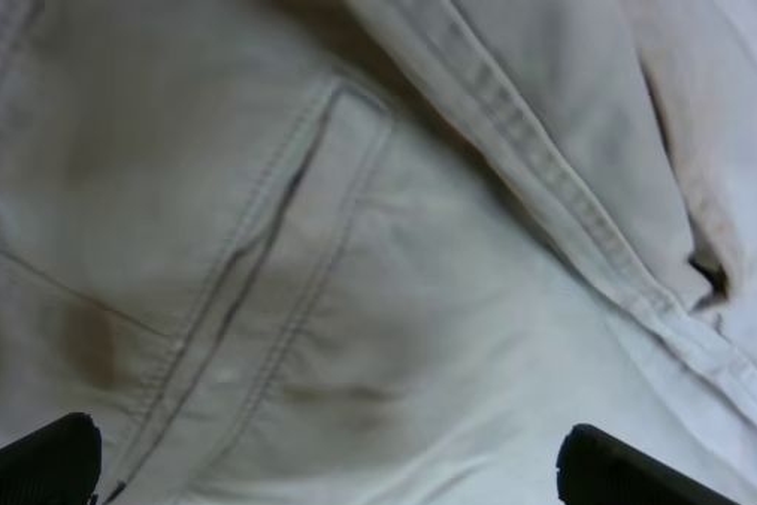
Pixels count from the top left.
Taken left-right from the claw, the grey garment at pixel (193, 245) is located 4.4 cm left.
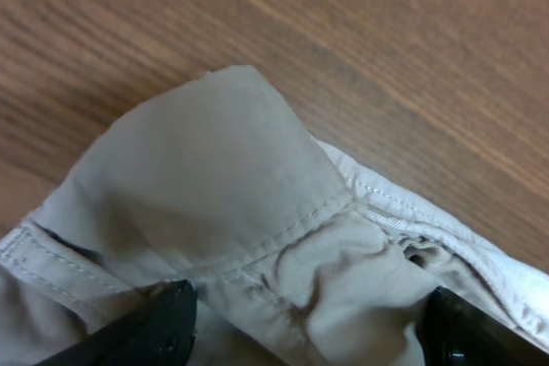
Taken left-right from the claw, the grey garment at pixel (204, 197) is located 3.3 cm left.
